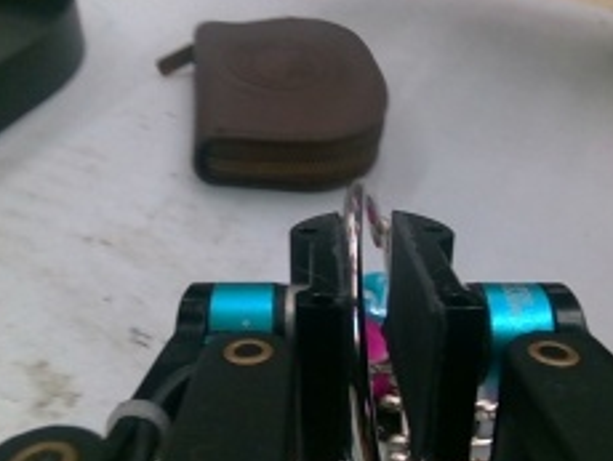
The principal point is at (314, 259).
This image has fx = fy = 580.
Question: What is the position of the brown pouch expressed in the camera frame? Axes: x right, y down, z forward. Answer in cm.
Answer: (-1.0, -6.9, 24.7)

